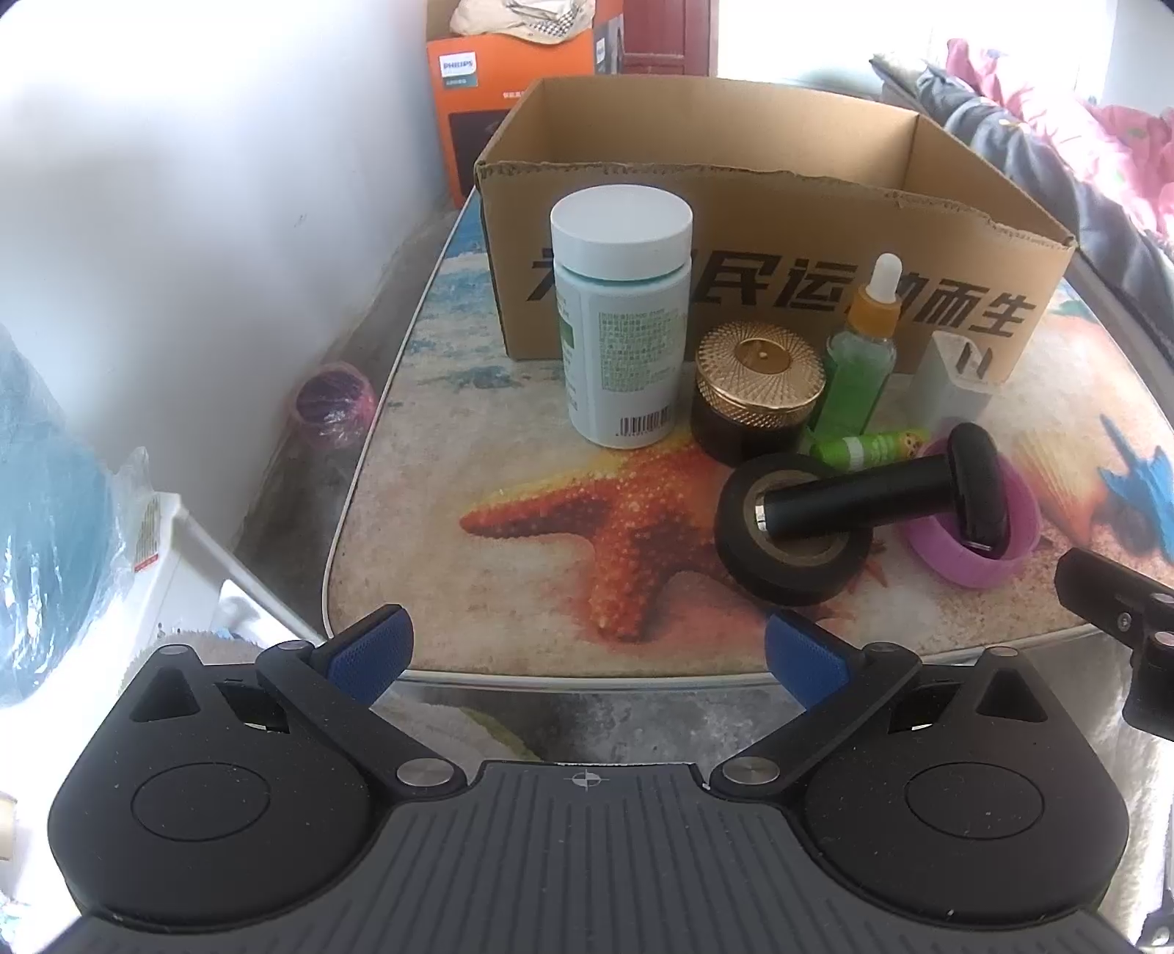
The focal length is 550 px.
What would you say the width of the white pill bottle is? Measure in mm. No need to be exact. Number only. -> 46
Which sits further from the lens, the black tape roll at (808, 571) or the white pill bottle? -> black tape roll
